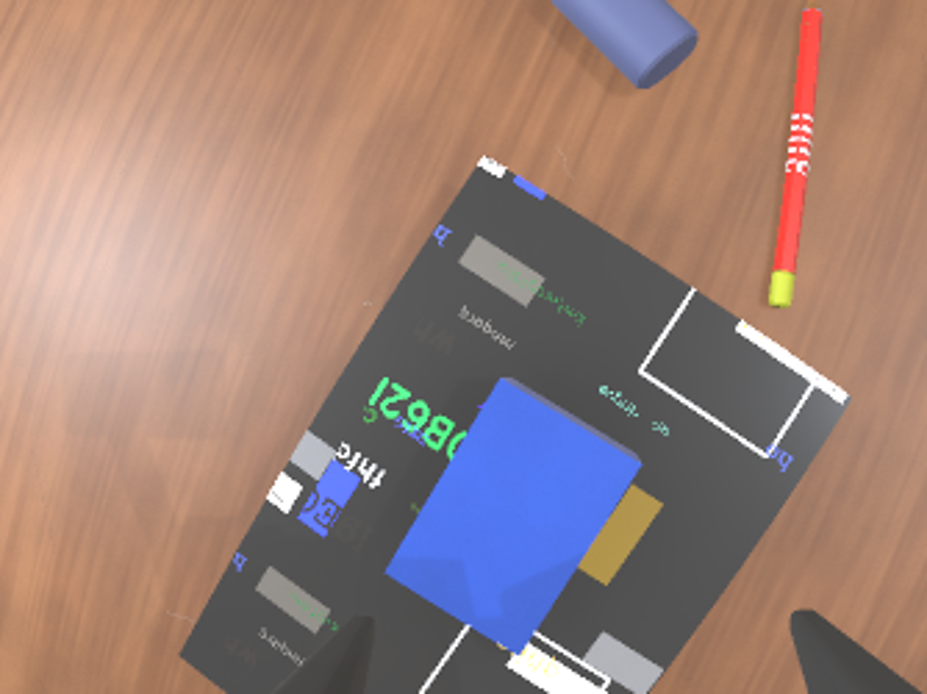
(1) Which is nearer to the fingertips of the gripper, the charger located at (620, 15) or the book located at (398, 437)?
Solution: book
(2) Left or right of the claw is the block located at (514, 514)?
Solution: left
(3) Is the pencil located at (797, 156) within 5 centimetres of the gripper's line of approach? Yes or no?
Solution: no
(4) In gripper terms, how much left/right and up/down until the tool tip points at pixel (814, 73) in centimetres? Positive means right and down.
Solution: [+9.0, -9.7]
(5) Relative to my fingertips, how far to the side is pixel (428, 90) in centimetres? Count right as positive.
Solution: -4.8
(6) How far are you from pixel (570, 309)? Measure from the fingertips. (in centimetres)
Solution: 11.9
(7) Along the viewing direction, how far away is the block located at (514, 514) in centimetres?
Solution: 21.4
